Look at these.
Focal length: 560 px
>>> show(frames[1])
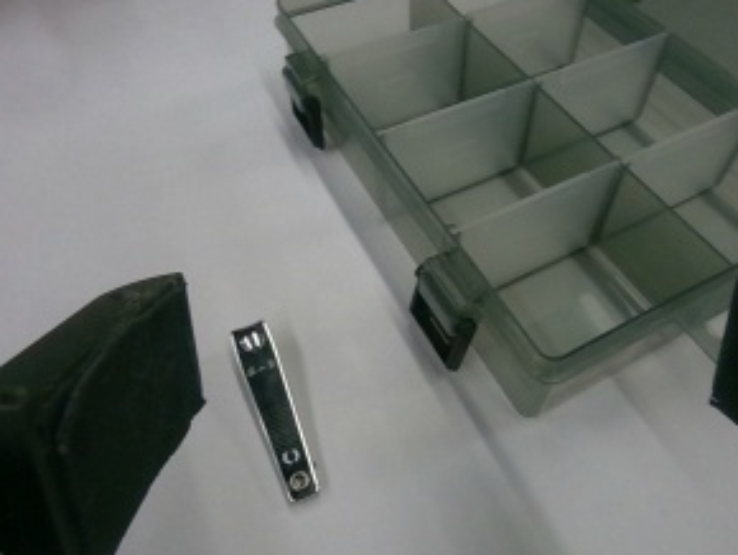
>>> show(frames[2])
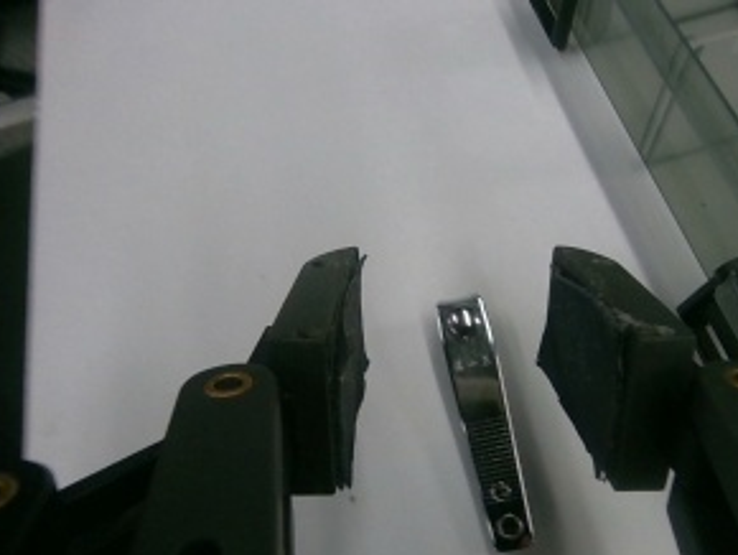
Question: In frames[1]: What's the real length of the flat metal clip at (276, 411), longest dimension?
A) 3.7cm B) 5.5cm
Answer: B)

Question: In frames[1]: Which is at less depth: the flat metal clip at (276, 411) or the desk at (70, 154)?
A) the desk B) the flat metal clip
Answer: B)

